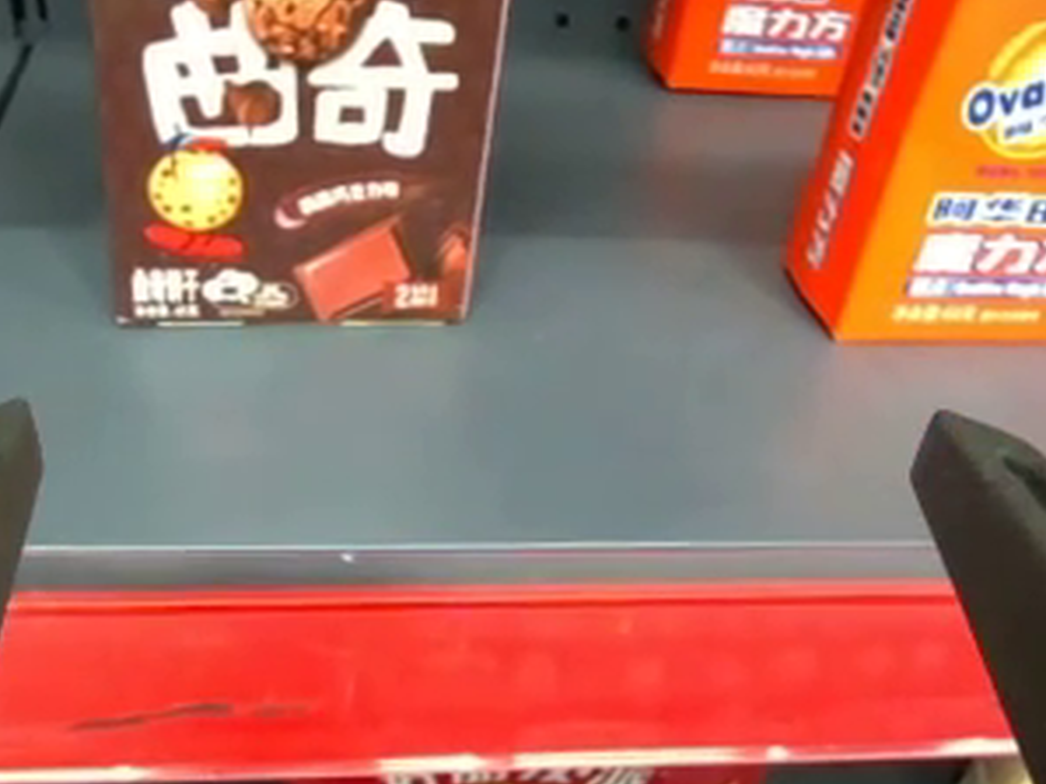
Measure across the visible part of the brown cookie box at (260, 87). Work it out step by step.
Real span ≈ 9.4 cm
Edges: (99, 87), (495, 87)
Apparent span = 495 - 99 = 396 px
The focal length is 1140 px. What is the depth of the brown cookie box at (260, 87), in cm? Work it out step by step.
Depth = focal length * real span / apparent span = 1140 * 9.4 / 396 = 27.1 cm
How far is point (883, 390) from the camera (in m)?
0.299
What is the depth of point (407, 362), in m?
0.295
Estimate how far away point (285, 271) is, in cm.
29.7
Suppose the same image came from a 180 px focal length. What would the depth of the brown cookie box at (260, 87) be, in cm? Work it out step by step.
Depth = focal length * real span / apparent span = 180 * 9.4 / 396 = 4.3 cm
